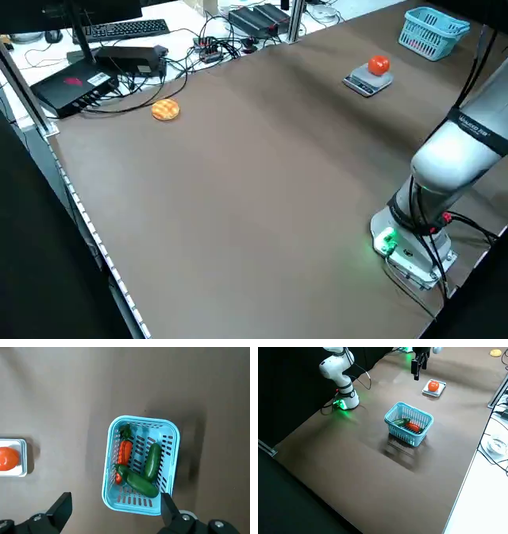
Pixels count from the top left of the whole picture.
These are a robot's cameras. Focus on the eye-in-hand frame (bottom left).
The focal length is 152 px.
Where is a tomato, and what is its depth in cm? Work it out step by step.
Pixel: (8, 458)
Edges: (9, 447), (9, 469)
Span in pixels = 469 − 447 = 22 px
Actual span ≈ 7.8 cm
Distance from the camera = focal length × actual span / span in pixels = 152 × 7.8 / 22 = 53.9 cm
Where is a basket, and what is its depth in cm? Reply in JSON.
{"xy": [111, 444], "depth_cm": 43.1}
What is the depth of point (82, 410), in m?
0.578
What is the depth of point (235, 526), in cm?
57.5
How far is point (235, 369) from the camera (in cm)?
54.1
